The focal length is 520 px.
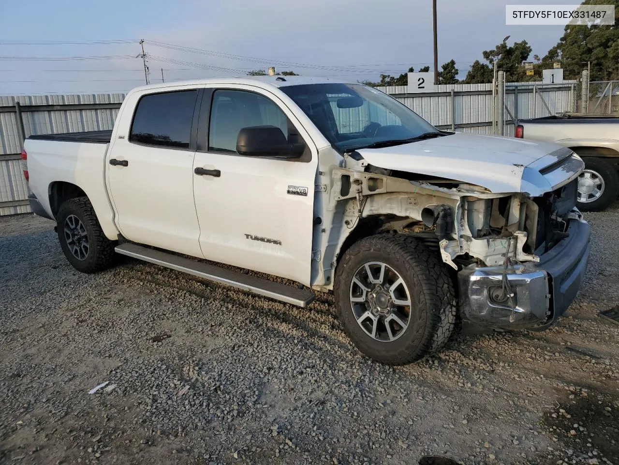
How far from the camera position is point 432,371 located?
361 cm

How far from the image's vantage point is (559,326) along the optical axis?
4.15m

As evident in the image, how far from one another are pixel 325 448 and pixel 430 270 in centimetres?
127

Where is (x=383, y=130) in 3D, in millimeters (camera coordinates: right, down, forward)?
(630, -868, 4383)

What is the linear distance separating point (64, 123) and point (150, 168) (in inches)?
319

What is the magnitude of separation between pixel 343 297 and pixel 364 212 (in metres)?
0.63

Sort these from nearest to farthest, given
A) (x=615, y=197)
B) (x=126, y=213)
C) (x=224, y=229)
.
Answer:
(x=224, y=229)
(x=126, y=213)
(x=615, y=197)

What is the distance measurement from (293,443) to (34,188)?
16.8 feet

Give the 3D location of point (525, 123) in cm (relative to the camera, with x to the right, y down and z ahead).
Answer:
(355, -179, 848)

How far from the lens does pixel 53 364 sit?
4.02 meters

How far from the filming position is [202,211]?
450cm

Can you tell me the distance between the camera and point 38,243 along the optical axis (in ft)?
26.5

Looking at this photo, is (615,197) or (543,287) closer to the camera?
(543,287)

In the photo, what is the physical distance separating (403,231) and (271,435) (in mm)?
1689

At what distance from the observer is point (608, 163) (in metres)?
7.90

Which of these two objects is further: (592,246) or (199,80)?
(592,246)

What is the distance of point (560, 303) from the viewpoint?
321 centimetres

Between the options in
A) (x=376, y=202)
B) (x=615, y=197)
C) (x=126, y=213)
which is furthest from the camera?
(x=615, y=197)

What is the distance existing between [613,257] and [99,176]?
570 centimetres

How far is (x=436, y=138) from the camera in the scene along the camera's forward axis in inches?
170

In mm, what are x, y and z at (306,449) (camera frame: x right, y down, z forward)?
(-15, 1204, 2873)

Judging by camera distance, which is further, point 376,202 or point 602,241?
point 602,241

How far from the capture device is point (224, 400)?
336 cm
